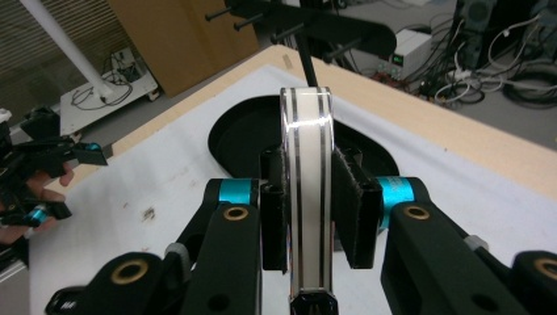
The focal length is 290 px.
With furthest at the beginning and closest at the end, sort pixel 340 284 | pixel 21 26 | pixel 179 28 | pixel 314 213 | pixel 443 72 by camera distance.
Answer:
pixel 21 26 > pixel 179 28 > pixel 443 72 > pixel 340 284 > pixel 314 213

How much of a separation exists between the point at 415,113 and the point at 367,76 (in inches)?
47.64

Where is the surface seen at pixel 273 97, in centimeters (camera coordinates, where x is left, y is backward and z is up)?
(0.7, -46.4, 9.6)

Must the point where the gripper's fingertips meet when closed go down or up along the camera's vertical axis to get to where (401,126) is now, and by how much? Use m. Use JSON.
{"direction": "up", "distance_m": 0.051}

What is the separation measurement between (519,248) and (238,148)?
0.349 metres

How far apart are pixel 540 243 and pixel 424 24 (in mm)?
1875

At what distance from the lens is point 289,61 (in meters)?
0.623

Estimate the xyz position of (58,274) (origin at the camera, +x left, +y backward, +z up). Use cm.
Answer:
(28.8, -37.1, -15.5)

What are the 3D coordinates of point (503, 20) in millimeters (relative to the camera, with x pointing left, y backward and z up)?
(-976, -1228, 593)

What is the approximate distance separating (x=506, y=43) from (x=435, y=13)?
63.1 cm

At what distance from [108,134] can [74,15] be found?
3.070 ft

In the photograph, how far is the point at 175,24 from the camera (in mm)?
1672

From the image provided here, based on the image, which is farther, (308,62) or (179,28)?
(179,28)

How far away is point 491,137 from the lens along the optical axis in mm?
363

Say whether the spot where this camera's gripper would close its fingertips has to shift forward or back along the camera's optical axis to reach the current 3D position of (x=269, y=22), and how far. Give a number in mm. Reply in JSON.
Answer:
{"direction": "forward", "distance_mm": 191}

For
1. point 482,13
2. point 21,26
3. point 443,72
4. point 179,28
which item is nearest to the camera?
point 482,13

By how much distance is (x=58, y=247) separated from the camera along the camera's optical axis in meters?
0.404

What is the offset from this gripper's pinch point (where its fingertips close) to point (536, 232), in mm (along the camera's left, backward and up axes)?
(-229, -149, -64)

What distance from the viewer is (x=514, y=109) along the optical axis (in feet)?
3.765

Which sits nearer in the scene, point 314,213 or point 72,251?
point 314,213

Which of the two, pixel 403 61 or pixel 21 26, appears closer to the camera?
pixel 403 61

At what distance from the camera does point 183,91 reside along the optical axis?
1.928 m

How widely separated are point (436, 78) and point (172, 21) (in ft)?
4.789

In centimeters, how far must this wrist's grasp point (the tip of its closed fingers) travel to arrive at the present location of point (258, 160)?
30.3

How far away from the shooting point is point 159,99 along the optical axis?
6.380ft

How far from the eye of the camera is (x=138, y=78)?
202.0 cm

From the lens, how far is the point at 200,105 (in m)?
0.558
